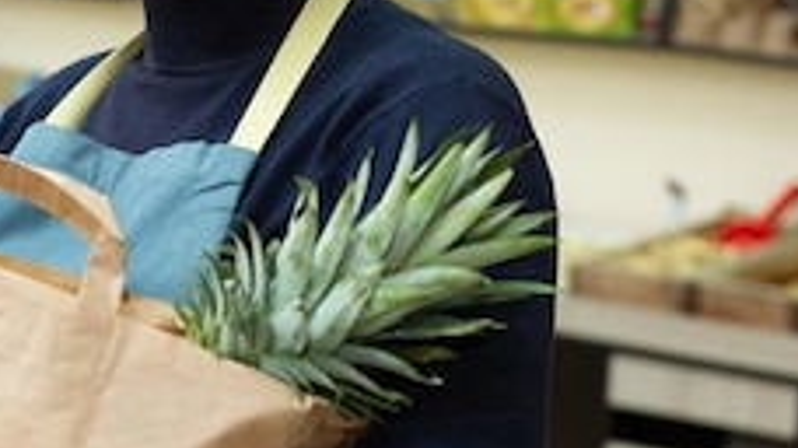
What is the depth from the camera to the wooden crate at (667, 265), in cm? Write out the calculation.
Edges: (581, 296), (742, 253)
Actual size across the view ≈ 26.9 cm
Size in the image = sqrt((742 - 581)^2 + (296 - 253)^2) = 167 px
Focal length ≈ 2670 px
Depth = focal length * actual size / size in the image = 2670 * 26.9 / 167 = 430.1 cm
